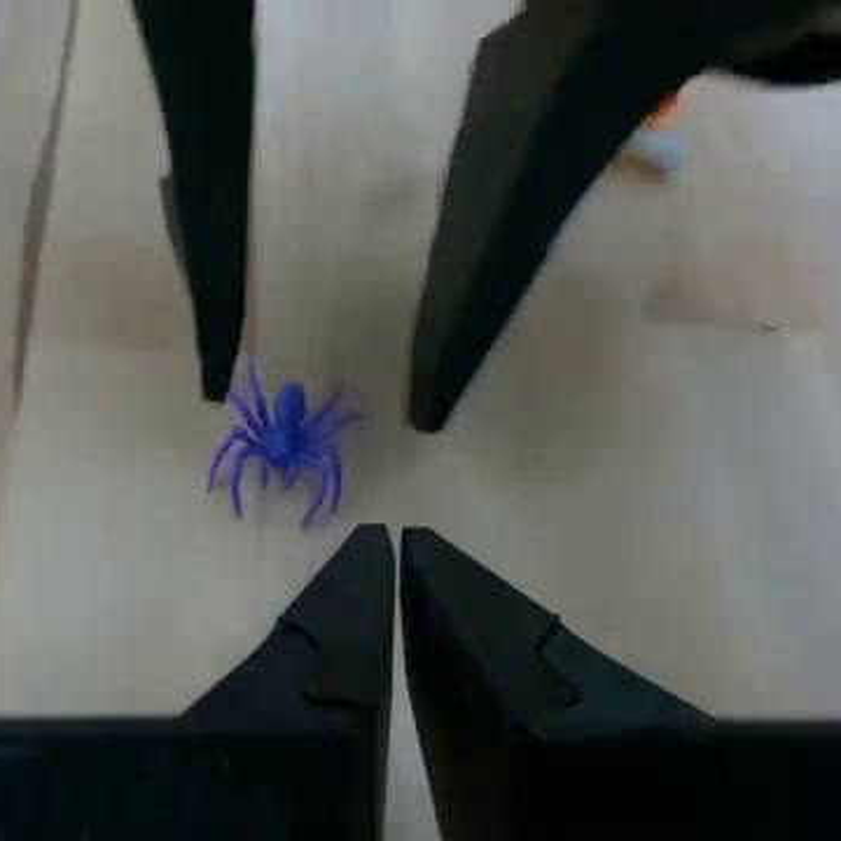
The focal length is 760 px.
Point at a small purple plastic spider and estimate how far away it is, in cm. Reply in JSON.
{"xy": [293, 440], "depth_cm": 14.4}
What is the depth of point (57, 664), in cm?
12.0
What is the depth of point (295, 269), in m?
0.162
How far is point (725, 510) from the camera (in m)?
0.152
